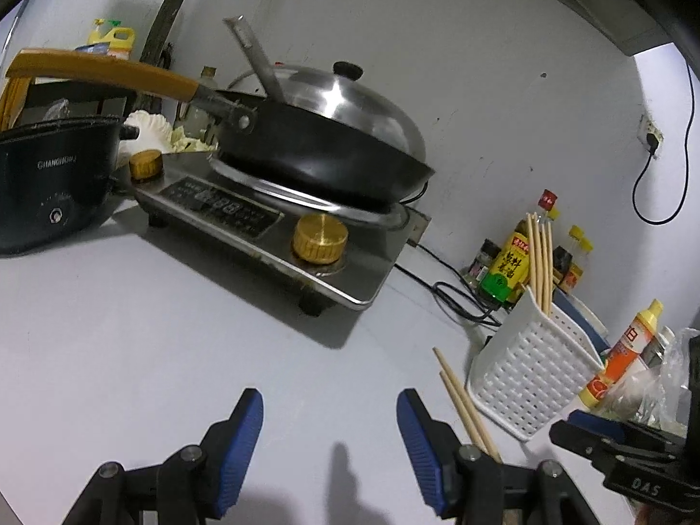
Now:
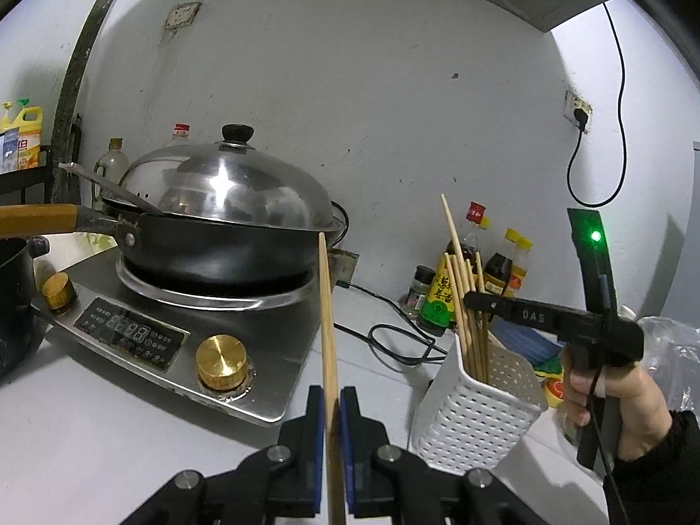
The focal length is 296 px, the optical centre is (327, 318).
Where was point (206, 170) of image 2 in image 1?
[319, 84]
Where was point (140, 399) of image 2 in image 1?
[207, 279]
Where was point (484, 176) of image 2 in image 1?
[558, 172]
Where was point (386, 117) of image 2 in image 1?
[477, 96]
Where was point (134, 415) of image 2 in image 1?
[197, 290]
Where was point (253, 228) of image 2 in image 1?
[366, 137]
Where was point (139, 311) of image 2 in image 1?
[231, 192]
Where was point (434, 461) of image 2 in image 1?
[491, 405]
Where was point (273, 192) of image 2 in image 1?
[381, 119]
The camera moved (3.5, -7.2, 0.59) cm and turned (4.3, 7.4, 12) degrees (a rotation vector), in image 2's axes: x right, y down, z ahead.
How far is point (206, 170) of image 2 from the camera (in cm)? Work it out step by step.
Match in image 1: (319, 84)
Lens distortion: too large to triangulate
Depth ≈ 24.7 cm
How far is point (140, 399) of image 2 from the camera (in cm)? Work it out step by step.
Match in image 1: (207, 279)
Lens distortion: too large to triangulate
Depth ≈ 25.0 cm
